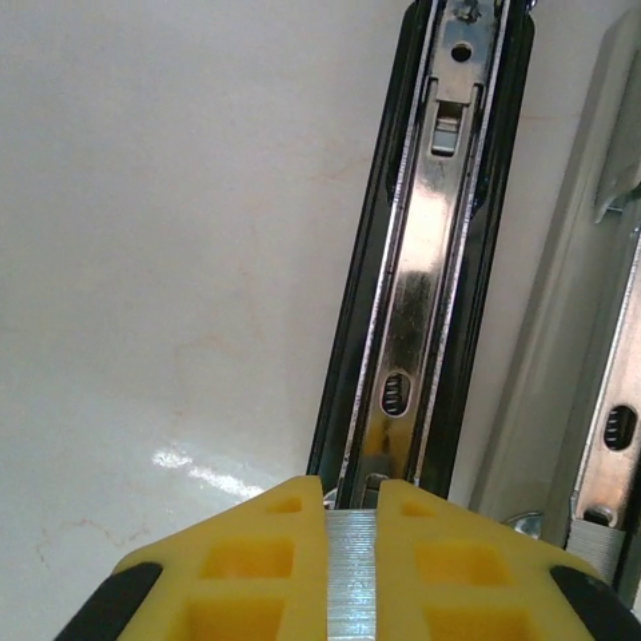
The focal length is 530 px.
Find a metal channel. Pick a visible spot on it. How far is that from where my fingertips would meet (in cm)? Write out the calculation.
Where the fingertips would meet: at (354, 508), depth ≈ 9.4 cm
Metal channel: at (407, 330), depth ≈ 11.8 cm
Ahead = object depth − fingertip depth = 11.8 − 9.4 = 2.4 cm
Right of the fingertips ≈ 1.2 cm
Down from the fingertips ≈ -3.1 cm
Distance = √(ahead² + right² + down²) = √(2.4² + 1.2² + (-3.1)²) = 4.1 cm
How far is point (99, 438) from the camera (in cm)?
15.0
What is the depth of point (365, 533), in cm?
9.3
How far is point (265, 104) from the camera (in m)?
0.141
